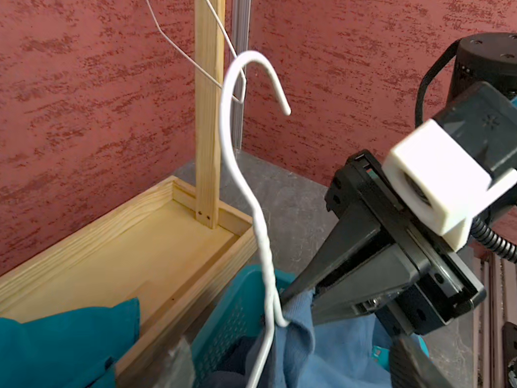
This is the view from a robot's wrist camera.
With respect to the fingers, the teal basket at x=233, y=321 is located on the left.
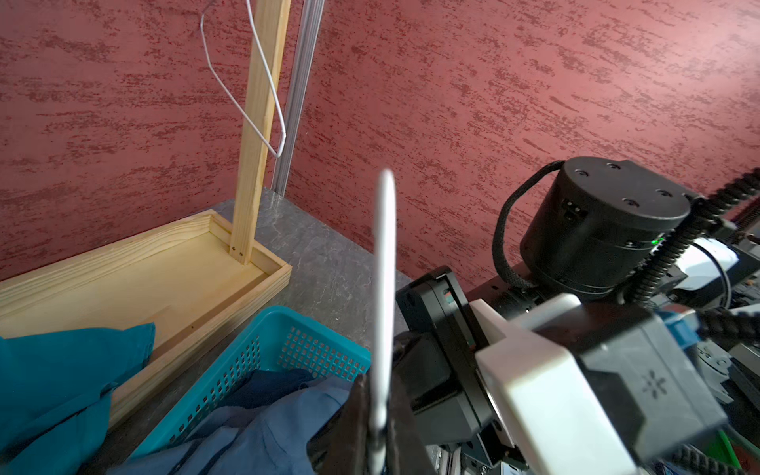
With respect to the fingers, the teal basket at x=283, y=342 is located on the left.
